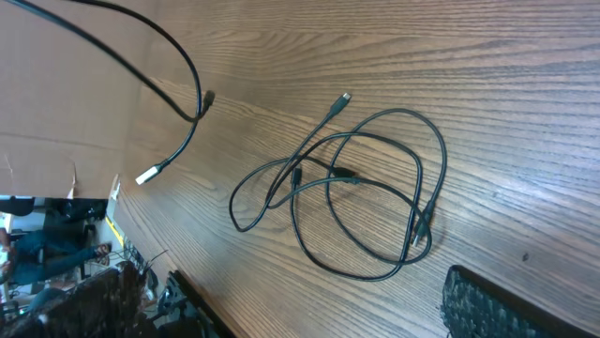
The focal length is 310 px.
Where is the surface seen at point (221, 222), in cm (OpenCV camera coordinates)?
(-13.5, 9.9, 54.5)

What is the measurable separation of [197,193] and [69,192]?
0.451 metres

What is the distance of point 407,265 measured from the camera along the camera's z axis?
32.4cm

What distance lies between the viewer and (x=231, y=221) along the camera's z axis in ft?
1.728

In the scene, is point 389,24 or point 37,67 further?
point 37,67

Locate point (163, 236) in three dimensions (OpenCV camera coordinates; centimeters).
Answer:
(-30.1, 15.4, 68.2)

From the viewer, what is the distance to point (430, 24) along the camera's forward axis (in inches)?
13.02

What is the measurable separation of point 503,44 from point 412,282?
250 millimetres

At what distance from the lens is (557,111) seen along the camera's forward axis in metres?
0.254

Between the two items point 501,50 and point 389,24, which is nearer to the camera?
point 501,50

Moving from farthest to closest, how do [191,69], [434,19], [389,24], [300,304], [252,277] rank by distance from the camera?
[191,69] → [252,277] → [300,304] → [389,24] → [434,19]

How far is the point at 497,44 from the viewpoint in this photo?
11.32 inches

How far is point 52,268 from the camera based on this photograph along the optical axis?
2677mm

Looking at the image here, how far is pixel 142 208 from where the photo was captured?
76.9 centimetres

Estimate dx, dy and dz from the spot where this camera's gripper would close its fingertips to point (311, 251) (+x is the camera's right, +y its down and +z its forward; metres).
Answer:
(0.020, 0.077, 0.314)

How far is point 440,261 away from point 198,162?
475 millimetres

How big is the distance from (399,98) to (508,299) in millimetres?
306

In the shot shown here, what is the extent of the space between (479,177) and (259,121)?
33.0 cm

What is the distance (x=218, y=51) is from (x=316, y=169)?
350 millimetres

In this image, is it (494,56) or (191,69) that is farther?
(191,69)

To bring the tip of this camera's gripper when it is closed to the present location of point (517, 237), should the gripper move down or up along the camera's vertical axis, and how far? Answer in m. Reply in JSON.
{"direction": "down", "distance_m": 0.026}

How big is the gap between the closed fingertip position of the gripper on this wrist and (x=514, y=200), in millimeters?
259

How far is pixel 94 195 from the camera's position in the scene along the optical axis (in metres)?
0.844

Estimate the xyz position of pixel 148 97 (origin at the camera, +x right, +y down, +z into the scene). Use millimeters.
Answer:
(-396, -188, 805)

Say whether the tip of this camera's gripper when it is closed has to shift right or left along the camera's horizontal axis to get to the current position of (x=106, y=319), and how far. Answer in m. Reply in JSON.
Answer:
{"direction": "left", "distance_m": 0.047}

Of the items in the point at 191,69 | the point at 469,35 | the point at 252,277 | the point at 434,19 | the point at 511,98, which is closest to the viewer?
the point at 511,98

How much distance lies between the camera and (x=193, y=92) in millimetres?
651
